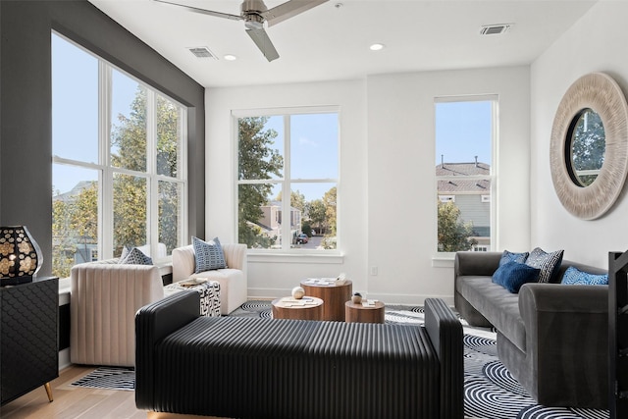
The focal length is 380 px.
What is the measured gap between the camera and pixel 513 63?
14.9 feet

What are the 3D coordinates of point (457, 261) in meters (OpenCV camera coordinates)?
(1.60, 0.58, 4.27)

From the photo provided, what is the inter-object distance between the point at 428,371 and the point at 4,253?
7.80ft

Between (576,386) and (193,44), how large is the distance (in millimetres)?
4287

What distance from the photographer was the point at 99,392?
2490 mm

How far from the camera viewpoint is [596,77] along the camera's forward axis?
3104 mm

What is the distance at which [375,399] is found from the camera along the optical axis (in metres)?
1.80

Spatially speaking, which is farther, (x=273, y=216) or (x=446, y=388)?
(x=273, y=216)

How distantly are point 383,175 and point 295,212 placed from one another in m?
1.34

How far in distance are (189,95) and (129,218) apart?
1.93 metres

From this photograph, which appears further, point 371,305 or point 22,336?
point 371,305

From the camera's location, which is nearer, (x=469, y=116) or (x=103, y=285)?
(x=103, y=285)

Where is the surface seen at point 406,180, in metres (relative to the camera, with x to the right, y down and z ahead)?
(1.17, -0.37, 4.84)

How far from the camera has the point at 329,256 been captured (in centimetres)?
518

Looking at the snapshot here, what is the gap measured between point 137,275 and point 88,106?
5.47ft

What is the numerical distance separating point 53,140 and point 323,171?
3.18m

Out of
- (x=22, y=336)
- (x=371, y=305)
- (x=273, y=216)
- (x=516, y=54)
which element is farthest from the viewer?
(x=273, y=216)

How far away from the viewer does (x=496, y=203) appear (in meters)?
4.79

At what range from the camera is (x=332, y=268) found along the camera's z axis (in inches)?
205

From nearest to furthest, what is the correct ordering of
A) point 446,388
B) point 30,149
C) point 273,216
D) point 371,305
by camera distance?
point 446,388, point 30,149, point 371,305, point 273,216

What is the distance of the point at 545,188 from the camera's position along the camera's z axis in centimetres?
418

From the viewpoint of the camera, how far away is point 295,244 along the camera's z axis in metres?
5.39

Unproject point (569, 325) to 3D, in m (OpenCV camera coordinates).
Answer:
(1.49, 0.67, 2.23)
